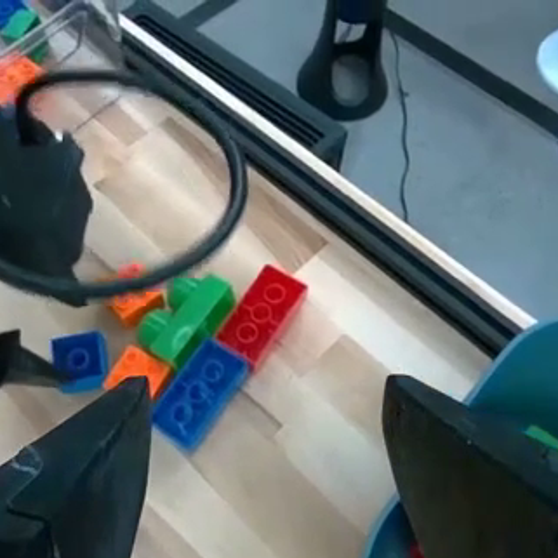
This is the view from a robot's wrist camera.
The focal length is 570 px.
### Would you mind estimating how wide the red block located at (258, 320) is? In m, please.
Around 0.033 m

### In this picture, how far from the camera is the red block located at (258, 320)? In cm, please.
Around 35.9 cm

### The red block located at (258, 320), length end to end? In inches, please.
Around 2.4 in

